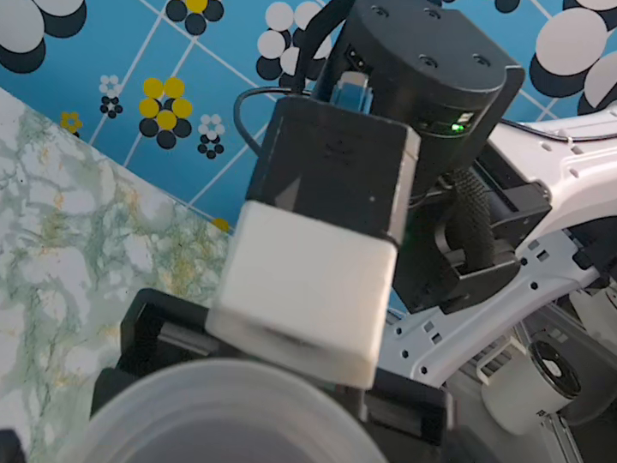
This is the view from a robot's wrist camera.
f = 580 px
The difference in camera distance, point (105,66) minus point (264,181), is 0.619 m.
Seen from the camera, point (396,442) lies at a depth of 0.176 m.
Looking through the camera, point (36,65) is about 0.729 m away.
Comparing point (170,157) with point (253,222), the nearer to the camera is point (253,222).
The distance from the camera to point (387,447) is 0.174 m.
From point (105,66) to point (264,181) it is 0.704 m.
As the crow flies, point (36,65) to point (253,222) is 0.748 m.
